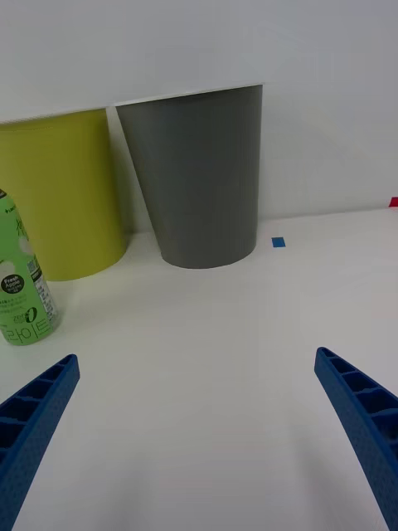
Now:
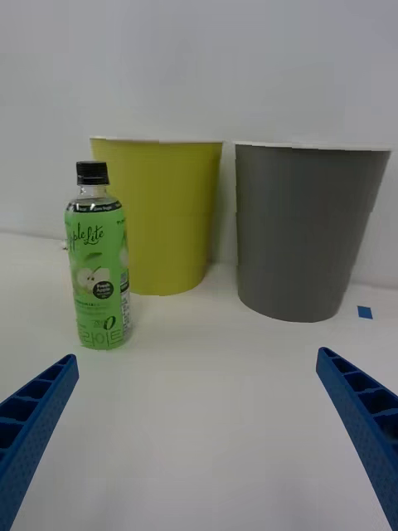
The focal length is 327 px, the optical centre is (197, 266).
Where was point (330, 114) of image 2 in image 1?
[205, 59]
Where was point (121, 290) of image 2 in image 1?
[33, 280]
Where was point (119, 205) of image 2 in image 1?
[4, 193]
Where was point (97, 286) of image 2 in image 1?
[5, 282]
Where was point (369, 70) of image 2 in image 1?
[230, 8]
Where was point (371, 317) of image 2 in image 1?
[284, 245]
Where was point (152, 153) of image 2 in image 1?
[29, 132]
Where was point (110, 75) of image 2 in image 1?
out of view
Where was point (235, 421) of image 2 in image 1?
[173, 368]
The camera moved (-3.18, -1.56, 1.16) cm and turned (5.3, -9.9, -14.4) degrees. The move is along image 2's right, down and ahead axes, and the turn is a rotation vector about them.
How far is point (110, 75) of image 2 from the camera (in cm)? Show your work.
Match in image 1: out of view, so can't triangulate
Estimated depth ≈ 57.0 cm
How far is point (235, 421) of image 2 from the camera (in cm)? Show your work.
Match in image 1: (173, 368)
Lens distortion: small
With the camera's turn undone = (173, 368) rotated by (-5.3, 9.9, 14.4) degrees = (200, 399)
Disparity in x = 200 − 235 = -35 px
Pixels from centre = 200 − 197 = 3 px
Depth = (focal length × move right − pixels from centre × move ahead) / disparity = (327 × (-3.18) − 3 × 1.16) / (-35) = (-1039.86 − 3.48) / (-35) = -1043.34 / (-35) = 29.8 cm
